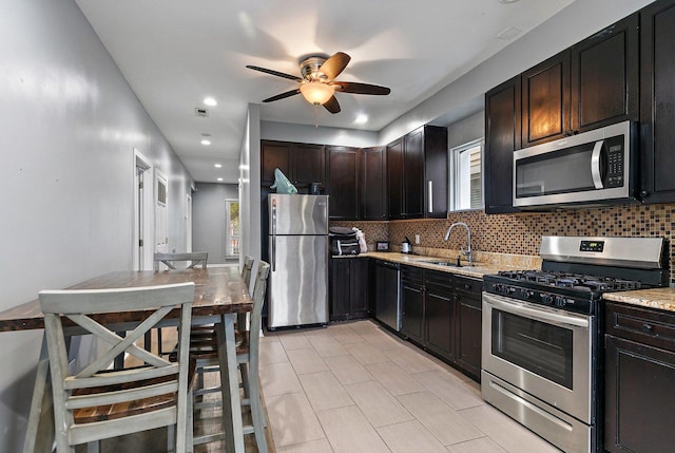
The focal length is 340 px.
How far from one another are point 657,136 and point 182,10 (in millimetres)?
2944

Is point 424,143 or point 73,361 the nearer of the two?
point 73,361

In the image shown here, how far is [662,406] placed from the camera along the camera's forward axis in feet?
4.88

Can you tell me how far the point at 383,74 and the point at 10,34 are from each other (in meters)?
2.71

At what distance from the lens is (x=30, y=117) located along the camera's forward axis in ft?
5.67

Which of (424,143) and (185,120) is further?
(185,120)

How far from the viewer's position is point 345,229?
179 inches

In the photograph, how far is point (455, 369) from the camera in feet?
9.80

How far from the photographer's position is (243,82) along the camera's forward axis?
3.51 meters

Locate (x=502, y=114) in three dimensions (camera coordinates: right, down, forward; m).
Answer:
(1.33, -0.90, 2.77)

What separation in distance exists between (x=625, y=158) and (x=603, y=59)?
630 millimetres

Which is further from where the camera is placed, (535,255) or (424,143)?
(424,143)

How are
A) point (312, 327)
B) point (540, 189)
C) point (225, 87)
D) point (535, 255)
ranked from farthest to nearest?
1. point (312, 327)
2. point (225, 87)
3. point (535, 255)
4. point (540, 189)

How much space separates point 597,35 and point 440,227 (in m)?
2.43

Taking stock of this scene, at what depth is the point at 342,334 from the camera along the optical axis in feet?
13.3

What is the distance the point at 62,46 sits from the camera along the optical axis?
6.83 ft

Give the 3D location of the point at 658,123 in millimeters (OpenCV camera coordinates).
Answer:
(1652, -532, 1769)

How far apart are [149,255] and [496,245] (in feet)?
13.4

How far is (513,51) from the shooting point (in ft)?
9.03

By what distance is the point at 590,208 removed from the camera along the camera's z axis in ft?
7.77

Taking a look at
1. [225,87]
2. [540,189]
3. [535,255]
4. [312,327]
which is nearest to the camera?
[540,189]

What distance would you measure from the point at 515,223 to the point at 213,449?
287 centimetres

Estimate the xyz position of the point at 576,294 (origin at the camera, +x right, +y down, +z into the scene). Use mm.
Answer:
(1252, 354, 1802)
